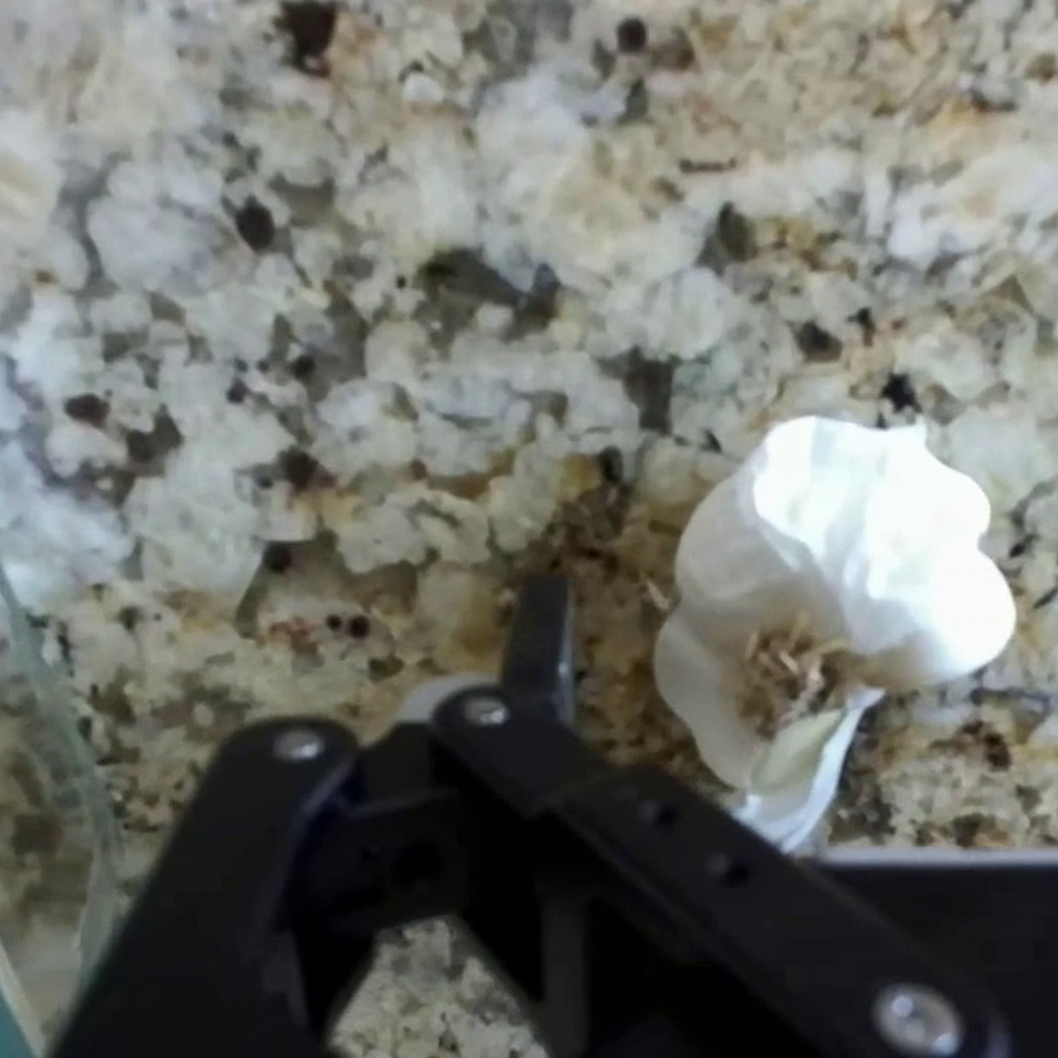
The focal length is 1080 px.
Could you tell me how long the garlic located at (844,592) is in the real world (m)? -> 0.053m
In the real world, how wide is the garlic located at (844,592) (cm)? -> 3.7cm
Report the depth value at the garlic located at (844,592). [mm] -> 133mm
